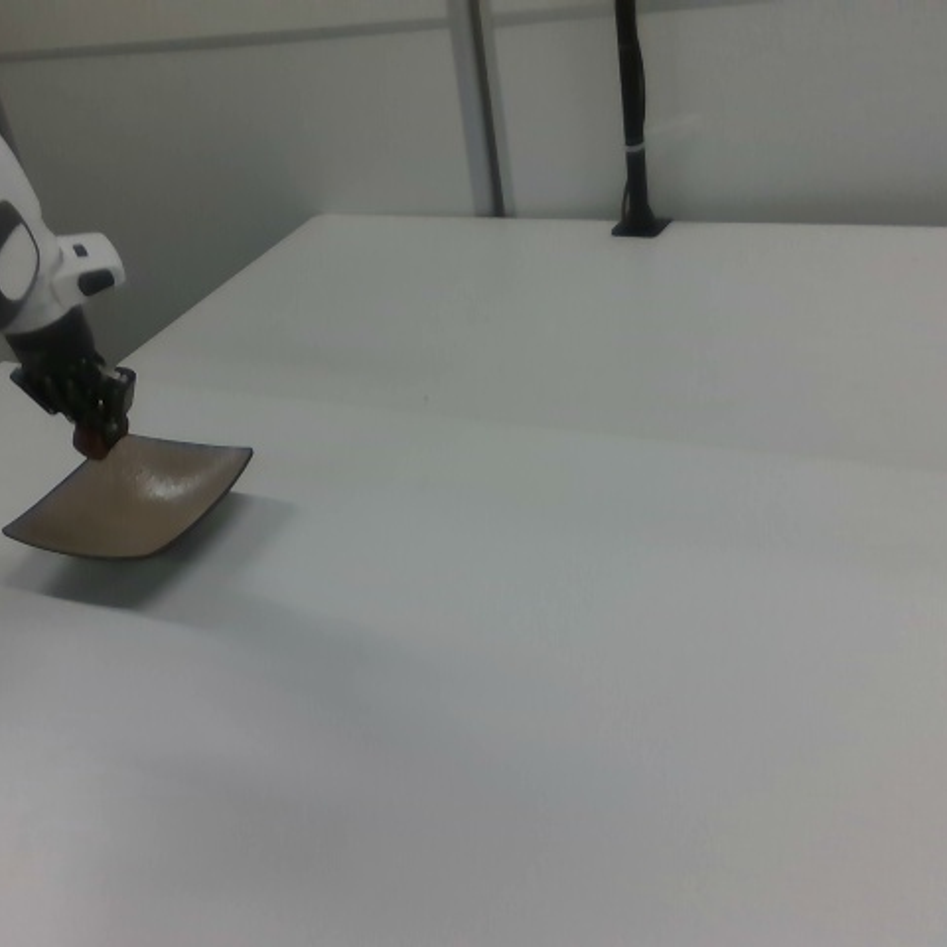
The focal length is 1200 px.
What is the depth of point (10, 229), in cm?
97.3
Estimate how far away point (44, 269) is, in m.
1.058
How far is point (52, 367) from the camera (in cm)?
112.4
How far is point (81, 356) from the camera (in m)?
1.133
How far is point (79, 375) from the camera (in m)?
1.157
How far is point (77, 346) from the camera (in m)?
1.125
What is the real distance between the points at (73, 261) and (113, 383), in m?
0.126
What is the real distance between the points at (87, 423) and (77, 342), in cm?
13.3
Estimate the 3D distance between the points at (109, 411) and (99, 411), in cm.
1.2
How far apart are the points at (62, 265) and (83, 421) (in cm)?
20.1
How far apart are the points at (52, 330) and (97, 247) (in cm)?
8.7
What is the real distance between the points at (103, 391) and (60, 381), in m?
0.043
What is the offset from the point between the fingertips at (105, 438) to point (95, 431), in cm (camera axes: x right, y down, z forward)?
-1.1, -0.8, 0.4
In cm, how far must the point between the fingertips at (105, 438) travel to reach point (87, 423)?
2.5
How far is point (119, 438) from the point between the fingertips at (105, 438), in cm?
2.8
